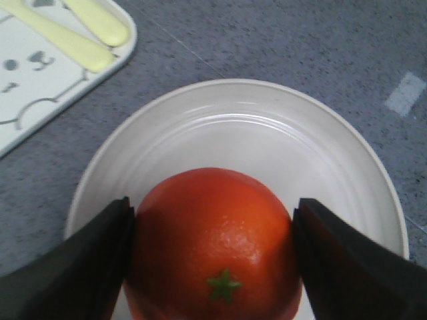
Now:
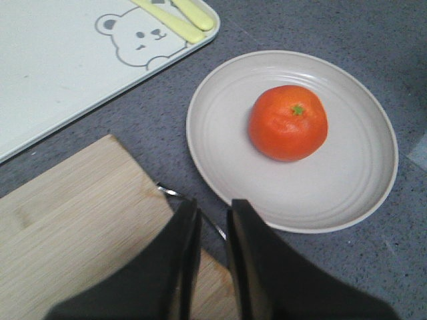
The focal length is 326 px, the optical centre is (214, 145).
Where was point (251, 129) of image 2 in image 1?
hidden
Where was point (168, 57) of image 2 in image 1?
[55, 99]
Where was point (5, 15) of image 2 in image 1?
out of view
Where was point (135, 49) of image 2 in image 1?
[1, 92]
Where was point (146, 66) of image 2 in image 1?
[17, 121]
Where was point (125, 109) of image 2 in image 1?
out of view
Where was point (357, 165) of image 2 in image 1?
hidden
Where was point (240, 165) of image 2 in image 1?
hidden
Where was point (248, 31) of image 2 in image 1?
[181, 38]
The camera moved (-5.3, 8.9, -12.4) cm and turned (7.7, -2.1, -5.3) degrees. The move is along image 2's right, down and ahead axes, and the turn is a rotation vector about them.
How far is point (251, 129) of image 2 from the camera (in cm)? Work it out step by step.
Same point in image 1: hidden, so can't triangulate
Estimated depth ≈ 30.3 cm
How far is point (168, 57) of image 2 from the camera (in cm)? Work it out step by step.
Same point in image 1: (55, 99)
Lens distortion: small
With the camera's turn undone = (55, 99) rotated by (-7.7, 2.1, 5.3) degrees = (74, 130)
Shift in x = 74 - 168 = -94 px
Pixels from centre = 74 - 214 = -140 px
Depth = (focal length * move right - pixels from centre * move ahead) / shift = (326 * (-5.3) - (-140) * (-12.4)) / (-94) = (-1727.8 - 1736) / (-94) = -3463.8 / (-94) = 36.8 cm
